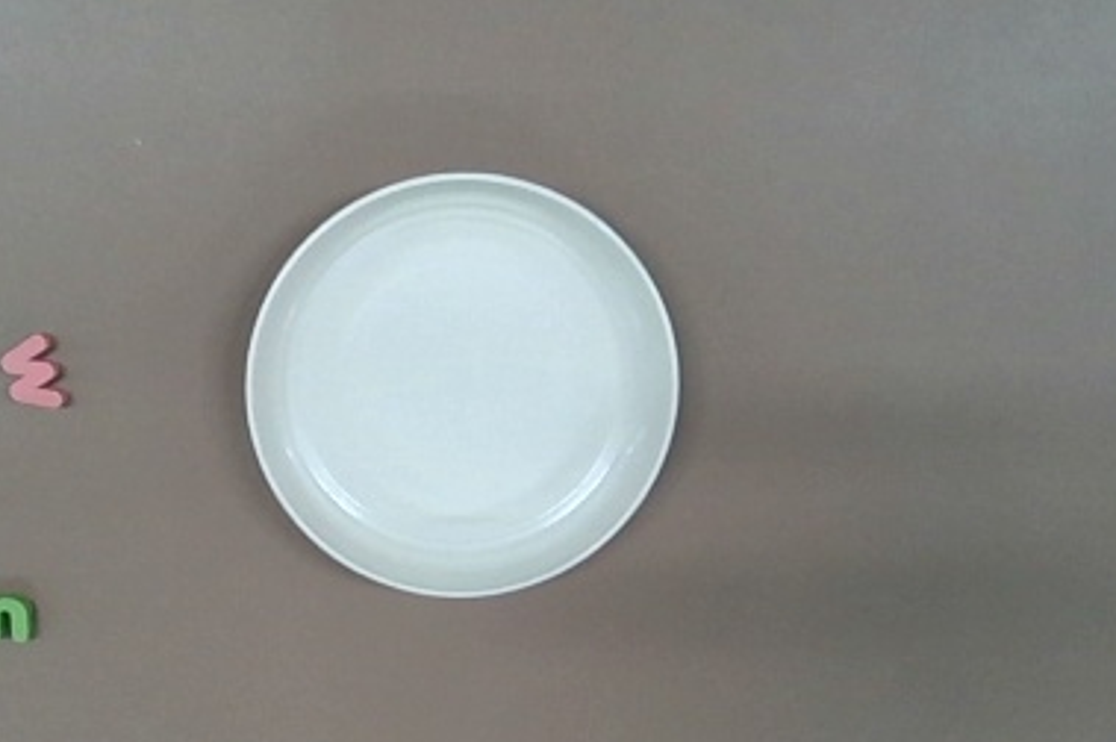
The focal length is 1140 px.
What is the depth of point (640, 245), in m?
0.53
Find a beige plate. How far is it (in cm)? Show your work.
Location: (460, 381)
Opposite edges: (242, 385), (681, 385)
Size in pixels = 681 - 242 = 439 px
True size ≈ 20.1 cm
Distance = focal length * true size / size in pixels = 1140 * 20.1 / 439 = 52.2 cm
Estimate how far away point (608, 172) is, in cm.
52.0
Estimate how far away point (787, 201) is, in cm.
52.3
